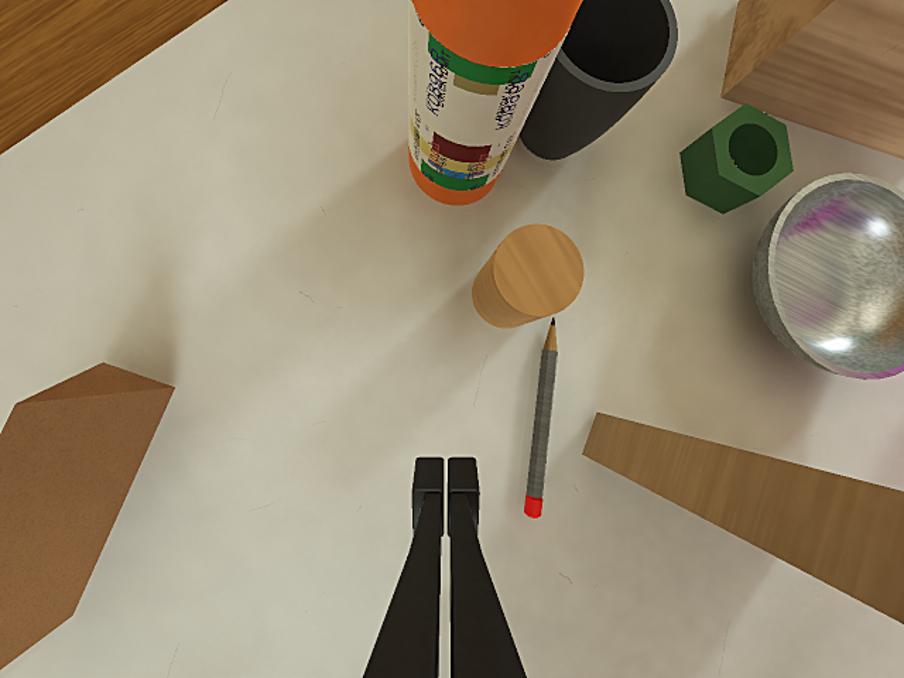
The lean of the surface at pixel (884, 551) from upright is 0°.
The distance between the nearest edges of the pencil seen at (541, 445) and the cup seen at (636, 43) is 3 inches.
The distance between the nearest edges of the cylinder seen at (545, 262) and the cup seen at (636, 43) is 2 inches.
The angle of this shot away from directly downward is 8°.
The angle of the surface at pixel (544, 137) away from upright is 11°.
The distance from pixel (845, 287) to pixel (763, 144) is 3 inches.
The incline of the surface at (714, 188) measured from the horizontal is 90°.
